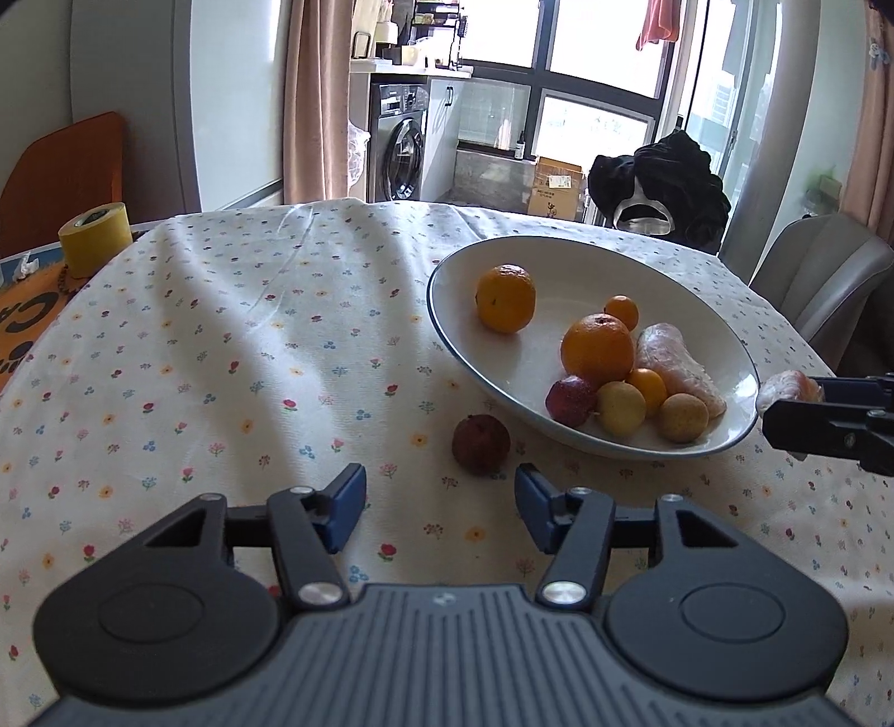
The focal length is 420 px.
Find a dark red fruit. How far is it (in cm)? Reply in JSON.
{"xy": [481, 445], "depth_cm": 17.4}
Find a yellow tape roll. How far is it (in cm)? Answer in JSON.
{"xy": [95, 238], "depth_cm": 27.6}
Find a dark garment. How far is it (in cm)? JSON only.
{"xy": [665, 179], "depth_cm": 95.7}
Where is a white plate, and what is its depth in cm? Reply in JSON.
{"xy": [464, 269], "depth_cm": 25.7}
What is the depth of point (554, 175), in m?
2.164
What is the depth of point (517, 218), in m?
0.435
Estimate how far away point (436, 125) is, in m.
1.977
